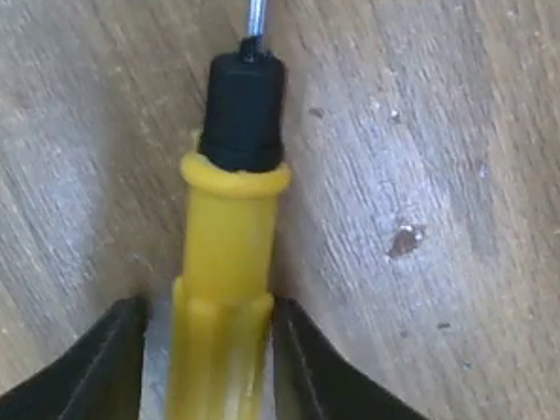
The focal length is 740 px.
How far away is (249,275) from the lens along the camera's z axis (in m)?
0.134

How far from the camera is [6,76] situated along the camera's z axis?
132mm

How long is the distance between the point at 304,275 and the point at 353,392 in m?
0.057

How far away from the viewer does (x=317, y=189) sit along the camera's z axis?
0.144 m

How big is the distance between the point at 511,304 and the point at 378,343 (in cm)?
2.9

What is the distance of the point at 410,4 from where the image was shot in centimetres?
13.3

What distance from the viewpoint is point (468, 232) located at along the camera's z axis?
0.150m

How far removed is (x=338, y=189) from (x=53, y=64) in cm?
5.8

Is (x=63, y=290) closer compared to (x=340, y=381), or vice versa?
(x=340, y=381)

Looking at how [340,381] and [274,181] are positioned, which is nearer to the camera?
[340,381]

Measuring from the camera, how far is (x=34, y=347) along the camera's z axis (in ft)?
0.500

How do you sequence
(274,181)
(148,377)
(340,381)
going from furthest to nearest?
(148,377) > (274,181) > (340,381)

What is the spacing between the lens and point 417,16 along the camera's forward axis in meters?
0.134

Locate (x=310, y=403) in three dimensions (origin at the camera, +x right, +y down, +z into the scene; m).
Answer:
(0.004, 0.024, 0.092)

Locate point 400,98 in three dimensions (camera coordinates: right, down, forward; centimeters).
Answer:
(2.2, -2.1, 13.9)

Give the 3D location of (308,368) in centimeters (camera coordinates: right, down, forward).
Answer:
(0.4, 2.2, 10.4)

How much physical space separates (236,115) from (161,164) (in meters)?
0.023

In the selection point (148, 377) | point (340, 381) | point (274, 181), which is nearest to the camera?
point (340, 381)

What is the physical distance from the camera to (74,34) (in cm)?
13.0

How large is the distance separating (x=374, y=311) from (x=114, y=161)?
6.1 centimetres

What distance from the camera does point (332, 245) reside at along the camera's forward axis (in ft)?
0.488

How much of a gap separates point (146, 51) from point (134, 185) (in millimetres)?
26

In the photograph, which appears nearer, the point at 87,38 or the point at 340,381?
the point at 340,381
